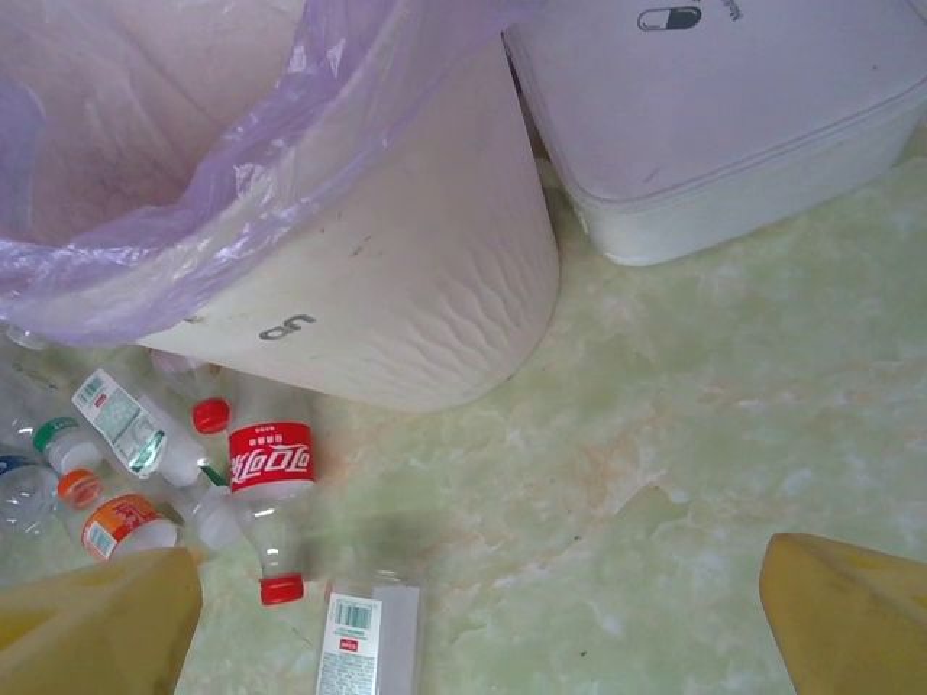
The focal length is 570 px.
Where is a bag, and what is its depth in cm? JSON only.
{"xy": [152, 116], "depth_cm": 33.9}
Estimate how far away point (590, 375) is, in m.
0.412
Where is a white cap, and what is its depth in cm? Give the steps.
Position in the image: (73, 449)
Edge pixels: (54, 436), (88, 469)
Size in the image = sqrt((88 - 54)**2 + (469 - 436)**2) = 47 px
Actual size ~ 4.3 cm
Distance = focal length * actual size / size in the image = 570 * 4.3 / 47 = 52.1 cm
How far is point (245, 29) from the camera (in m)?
0.344
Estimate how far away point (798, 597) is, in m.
0.084
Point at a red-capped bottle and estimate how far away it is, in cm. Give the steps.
Position in the image: (271, 456)
Edge pixels: (231, 490), (312, 490)
Size in the image = 312 - 231 = 81 px
Actual size ~ 5.8 cm
Distance = focal length * actual size / size in the image = 570 * 5.8 / 81 = 40.8 cm
